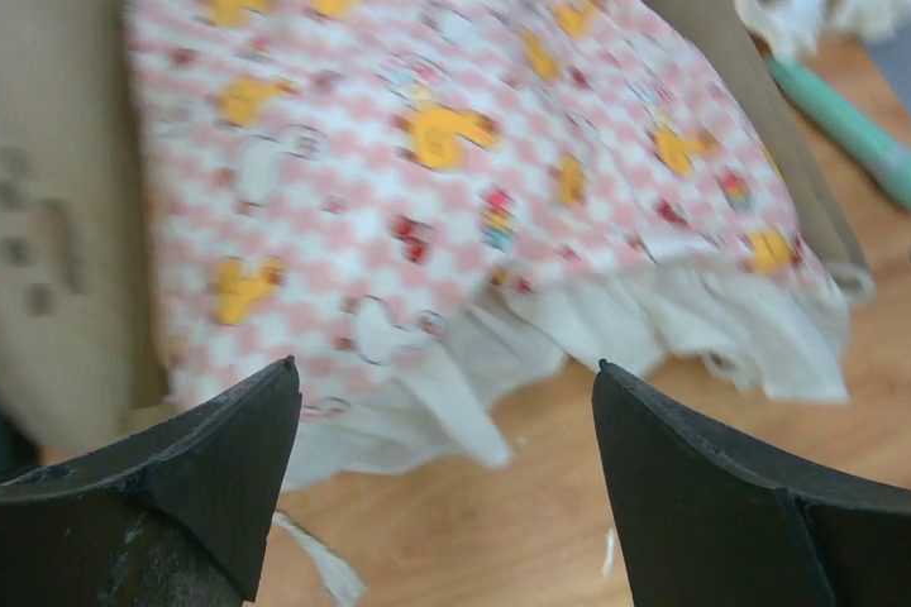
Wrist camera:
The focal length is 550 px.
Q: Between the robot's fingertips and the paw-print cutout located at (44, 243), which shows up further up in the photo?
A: the paw-print cutout located at (44, 243)
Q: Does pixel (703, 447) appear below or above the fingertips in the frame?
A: below
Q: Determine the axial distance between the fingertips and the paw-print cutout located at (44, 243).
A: approximately 10.5 cm
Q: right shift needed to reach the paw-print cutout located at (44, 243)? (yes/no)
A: no
